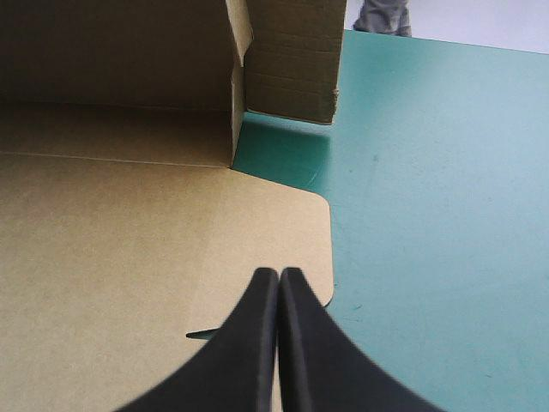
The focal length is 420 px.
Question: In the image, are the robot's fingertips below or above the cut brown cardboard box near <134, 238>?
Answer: below

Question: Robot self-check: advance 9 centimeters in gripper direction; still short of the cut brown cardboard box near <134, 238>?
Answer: yes

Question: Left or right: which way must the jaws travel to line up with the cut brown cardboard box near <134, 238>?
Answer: left

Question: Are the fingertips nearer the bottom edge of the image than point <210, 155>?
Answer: yes

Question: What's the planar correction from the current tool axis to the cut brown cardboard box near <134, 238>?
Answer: left: 11.3 centimeters, then down: 8.6 centimeters

